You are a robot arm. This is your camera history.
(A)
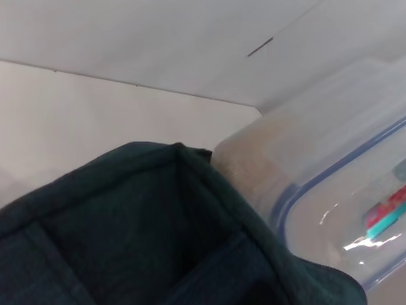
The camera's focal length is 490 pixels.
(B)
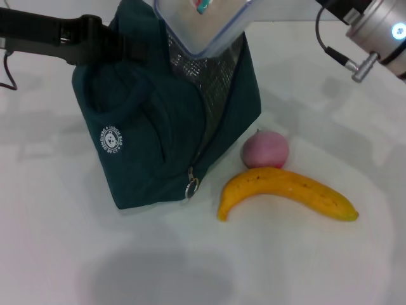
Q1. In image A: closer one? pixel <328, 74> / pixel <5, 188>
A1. pixel <5, 188>

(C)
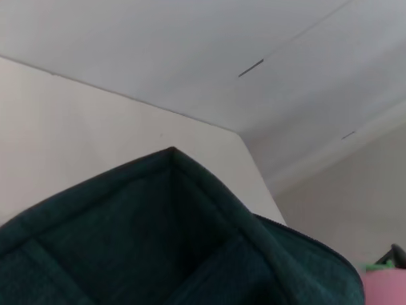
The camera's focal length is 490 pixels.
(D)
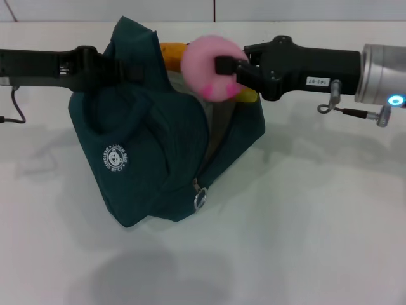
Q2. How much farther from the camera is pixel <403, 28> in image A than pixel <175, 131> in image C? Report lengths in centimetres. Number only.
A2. 18.6

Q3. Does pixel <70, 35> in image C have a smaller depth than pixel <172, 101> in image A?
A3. Yes.

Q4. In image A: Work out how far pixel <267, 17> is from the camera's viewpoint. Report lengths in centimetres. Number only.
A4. 59.7

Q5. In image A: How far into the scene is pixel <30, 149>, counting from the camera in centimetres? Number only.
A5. 42.8

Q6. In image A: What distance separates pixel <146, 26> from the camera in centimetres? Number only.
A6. 49.8

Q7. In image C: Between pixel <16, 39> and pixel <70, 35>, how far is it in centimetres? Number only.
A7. 4.9

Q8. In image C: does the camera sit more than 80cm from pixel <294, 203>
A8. Yes.

